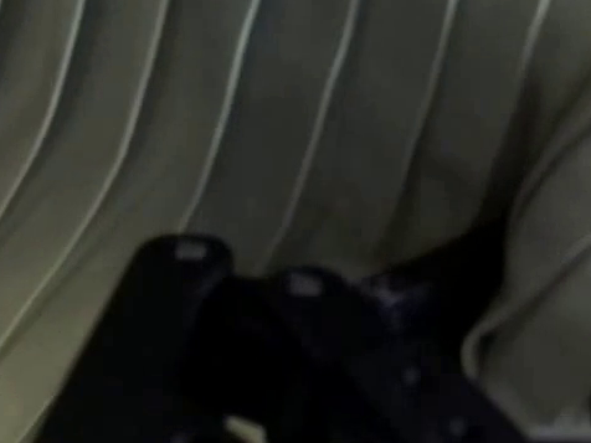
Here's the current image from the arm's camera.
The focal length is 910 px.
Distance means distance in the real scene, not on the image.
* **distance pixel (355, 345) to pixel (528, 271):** 2.9 centimetres
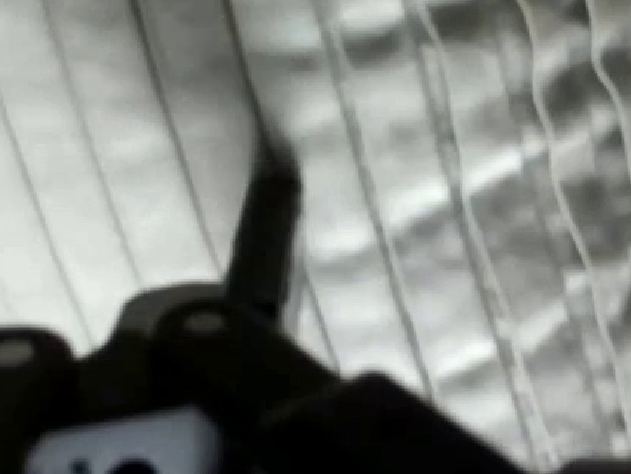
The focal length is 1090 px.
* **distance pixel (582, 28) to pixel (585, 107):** 1.3 centimetres
